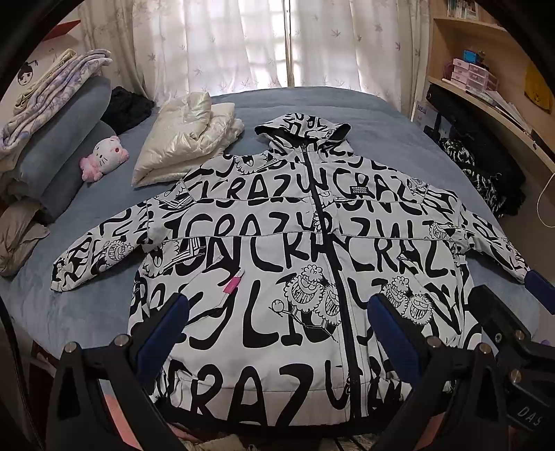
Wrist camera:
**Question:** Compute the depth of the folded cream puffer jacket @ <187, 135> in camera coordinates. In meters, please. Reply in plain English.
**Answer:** In this image, the depth of the folded cream puffer jacket @ <187, 135> is roughly 0.478 meters.

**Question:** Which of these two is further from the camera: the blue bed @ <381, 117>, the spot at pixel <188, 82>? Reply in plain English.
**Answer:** As for the blue bed @ <381, 117> and the spot at pixel <188, 82>, the farther away is the spot at pixel <188, 82>.

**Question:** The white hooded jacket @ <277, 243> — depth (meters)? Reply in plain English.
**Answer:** The z-distance from the camera to the white hooded jacket @ <277, 243> is 0.386 meters.

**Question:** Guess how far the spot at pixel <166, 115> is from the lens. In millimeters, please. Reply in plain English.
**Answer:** The spot at pixel <166, 115> appears at a camera distance of 554 millimeters.

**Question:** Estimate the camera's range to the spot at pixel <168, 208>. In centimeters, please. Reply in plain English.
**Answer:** Seen from the camera, the spot at pixel <168, 208> lies at a depth of 45.3 centimeters.

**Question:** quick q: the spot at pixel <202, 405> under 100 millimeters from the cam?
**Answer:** No.

